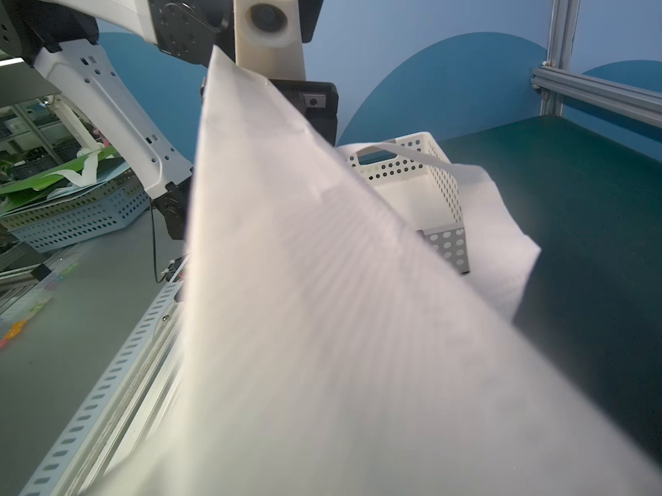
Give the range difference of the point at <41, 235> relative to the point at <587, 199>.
41.9 cm.
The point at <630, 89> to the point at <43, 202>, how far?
124.2 cm.
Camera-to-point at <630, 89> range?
42.2 cm.
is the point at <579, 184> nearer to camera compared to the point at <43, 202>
Yes.
